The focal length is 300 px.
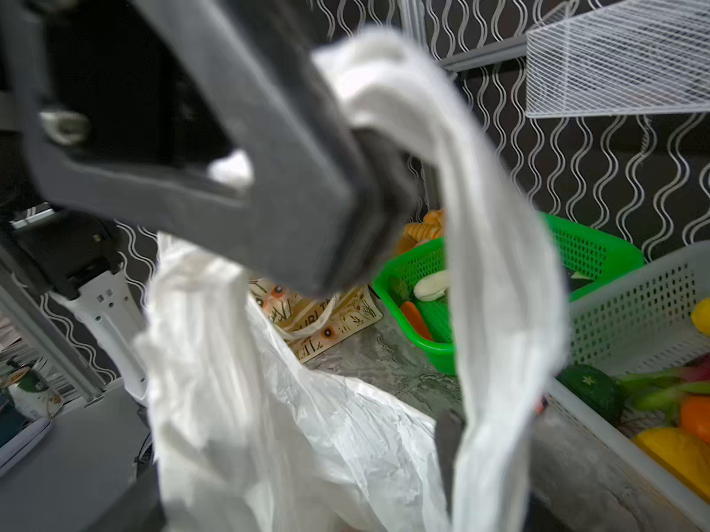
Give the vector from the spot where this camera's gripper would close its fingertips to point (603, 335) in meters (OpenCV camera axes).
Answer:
(0.341, 0.039, 0.345)

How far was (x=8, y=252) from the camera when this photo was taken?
0.804 feet

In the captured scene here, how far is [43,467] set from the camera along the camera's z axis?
1.706 ft

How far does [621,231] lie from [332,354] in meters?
0.551

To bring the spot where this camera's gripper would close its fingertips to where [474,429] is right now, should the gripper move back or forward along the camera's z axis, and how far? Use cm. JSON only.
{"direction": "back", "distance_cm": 3.0}

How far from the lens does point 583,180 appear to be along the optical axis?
1.901 ft

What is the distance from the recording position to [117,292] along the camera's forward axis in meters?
0.326

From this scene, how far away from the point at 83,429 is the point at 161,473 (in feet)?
2.577

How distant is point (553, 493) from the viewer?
357 mm

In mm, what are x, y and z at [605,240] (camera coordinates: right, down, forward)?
(402, -41, 529)

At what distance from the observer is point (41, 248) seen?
262 millimetres

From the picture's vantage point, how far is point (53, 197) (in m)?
0.058

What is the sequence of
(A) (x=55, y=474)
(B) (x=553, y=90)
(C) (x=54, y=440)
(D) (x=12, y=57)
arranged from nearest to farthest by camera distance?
(D) (x=12, y=57)
(B) (x=553, y=90)
(A) (x=55, y=474)
(C) (x=54, y=440)

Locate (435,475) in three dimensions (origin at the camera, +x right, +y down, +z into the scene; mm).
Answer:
(36, 90, 144)

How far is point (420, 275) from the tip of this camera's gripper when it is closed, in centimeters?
58.3

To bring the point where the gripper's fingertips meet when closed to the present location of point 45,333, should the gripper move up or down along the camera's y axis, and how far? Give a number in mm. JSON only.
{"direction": "down", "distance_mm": 85}

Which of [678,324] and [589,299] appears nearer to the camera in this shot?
[589,299]

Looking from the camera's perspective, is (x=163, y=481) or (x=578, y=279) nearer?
(x=163, y=481)

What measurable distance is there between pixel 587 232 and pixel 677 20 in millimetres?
308

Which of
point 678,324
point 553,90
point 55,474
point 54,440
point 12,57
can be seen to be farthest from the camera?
point 54,440

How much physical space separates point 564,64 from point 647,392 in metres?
0.383

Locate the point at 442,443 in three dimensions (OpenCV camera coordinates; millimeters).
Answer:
(24, 47, 88)

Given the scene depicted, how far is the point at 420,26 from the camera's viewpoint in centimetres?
71.5

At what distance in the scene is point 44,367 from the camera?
2.038ft

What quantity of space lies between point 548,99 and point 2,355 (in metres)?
1.587

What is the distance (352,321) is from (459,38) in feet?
2.035
